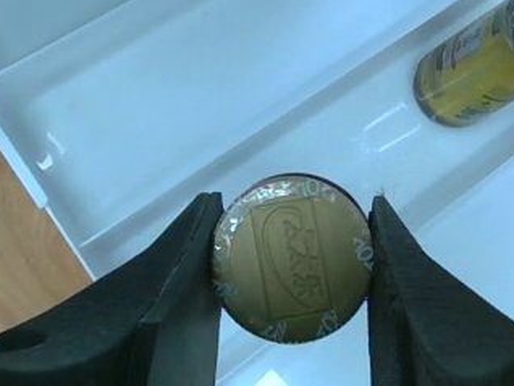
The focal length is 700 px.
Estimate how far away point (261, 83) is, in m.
0.354
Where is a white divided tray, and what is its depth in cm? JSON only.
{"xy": [180, 47], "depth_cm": 34.8}
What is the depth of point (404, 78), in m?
0.372
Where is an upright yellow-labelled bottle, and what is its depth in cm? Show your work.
Location: (296, 259)
Endpoints: (292, 173), (292, 344)
Apparent size = 344 − 173 = 171 px
True size ≈ 2.9 cm
Distance from the camera = focal length × true size / apparent size = 700 × 2.9 / 171 = 11.9 cm
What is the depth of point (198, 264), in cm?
11.4
